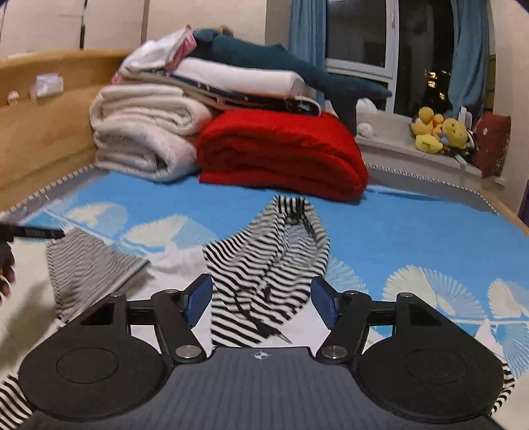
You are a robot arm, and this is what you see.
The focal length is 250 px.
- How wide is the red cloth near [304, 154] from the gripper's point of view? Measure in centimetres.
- 25 cm.
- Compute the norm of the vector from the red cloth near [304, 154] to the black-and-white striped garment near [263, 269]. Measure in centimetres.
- 40 cm.
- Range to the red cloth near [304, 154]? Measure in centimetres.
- 70 cm.
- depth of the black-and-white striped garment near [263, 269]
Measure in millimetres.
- 453 mm.
